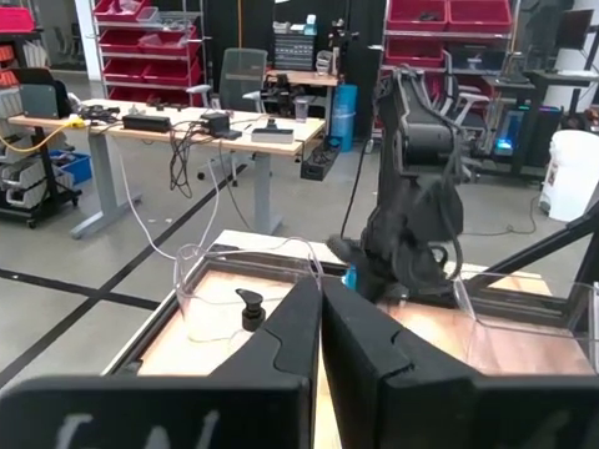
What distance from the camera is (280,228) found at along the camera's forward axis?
2860mm

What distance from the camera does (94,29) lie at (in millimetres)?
4741

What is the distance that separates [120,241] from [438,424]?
9.337ft

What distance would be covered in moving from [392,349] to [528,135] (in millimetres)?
4240

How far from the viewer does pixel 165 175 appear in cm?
372.7

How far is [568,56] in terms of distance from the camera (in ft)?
11.964

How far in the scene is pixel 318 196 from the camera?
339.6 cm

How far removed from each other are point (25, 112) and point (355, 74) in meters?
3.199

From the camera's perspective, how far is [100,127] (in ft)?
7.162

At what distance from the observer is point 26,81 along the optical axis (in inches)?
90.43

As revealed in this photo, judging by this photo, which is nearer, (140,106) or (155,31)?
(140,106)

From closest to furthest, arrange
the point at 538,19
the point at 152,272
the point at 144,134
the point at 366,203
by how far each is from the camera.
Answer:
the point at 144,134 < the point at 152,272 < the point at 366,203 < the point at 538,19

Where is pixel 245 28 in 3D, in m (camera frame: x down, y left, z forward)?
(-2.262, 0.628, 4.629)

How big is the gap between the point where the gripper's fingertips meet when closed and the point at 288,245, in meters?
0.874

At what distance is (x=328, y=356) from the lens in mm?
95

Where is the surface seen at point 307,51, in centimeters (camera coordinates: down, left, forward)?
(-195.5, -8.8, 458.4)

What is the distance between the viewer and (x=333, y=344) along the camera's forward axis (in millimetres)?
89

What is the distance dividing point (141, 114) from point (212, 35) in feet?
9.510

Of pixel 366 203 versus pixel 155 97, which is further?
pixel 155 97

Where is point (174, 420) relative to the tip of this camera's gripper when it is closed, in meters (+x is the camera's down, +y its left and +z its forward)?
(-0.003, 0.017, -0.076)

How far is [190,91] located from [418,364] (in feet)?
12.413

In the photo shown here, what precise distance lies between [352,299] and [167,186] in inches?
141.90

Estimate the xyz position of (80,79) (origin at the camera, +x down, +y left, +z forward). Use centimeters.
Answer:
(-195.7, 294.9, 530.5)

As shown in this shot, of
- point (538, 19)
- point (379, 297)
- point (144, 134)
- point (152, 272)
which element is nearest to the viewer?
point (379, 297)

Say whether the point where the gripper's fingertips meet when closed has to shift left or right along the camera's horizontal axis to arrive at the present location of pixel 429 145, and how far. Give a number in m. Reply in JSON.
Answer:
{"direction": "right", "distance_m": 0.157}

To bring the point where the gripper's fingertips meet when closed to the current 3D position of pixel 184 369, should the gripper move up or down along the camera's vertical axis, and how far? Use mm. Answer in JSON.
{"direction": "down", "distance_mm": 210}

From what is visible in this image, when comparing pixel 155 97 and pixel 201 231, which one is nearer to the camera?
pixel 201 231
